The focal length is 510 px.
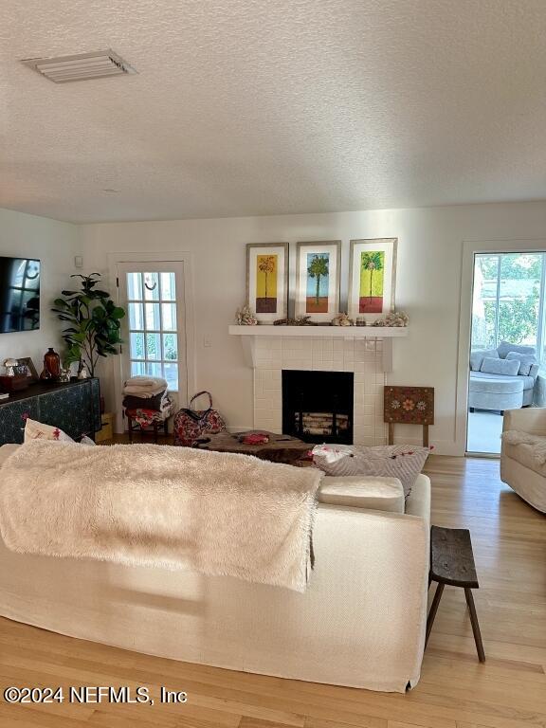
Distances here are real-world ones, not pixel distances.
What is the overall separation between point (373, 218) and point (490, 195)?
1064 mm

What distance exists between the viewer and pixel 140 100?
6.98 ft

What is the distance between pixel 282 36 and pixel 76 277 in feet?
15.1

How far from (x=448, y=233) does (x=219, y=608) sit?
3.92 meters

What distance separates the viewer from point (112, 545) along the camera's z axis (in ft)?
6.64

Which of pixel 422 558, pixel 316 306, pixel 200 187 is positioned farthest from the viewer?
pixel 316 306

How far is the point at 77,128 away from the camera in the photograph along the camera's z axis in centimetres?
249

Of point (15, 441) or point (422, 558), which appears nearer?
point (422, 558)

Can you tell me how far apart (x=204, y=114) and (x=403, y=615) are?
2.20 meters

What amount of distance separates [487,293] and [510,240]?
2801 millimetres

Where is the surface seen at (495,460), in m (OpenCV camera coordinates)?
(2.09, 0.91, 4.83)

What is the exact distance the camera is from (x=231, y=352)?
5414 mm

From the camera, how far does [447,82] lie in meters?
1.96

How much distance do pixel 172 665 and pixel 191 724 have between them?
0.32m

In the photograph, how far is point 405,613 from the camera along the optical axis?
1844mm

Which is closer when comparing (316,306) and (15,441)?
(15,441)

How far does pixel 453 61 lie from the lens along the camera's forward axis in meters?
1.78

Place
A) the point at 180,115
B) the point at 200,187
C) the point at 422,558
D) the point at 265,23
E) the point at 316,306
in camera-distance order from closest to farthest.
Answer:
the point at 265,23 < the point at 422,558 < the point at 180,115 < the point at 200,187 < the point at 316,306

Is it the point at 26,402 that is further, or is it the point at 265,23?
the point at 26,402

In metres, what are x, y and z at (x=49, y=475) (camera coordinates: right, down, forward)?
(-0.93, 0.46, 2.13)

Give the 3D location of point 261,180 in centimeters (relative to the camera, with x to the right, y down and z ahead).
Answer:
(-8, -128, 358)

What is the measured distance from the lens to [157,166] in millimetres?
3156

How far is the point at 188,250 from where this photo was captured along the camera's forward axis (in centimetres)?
538
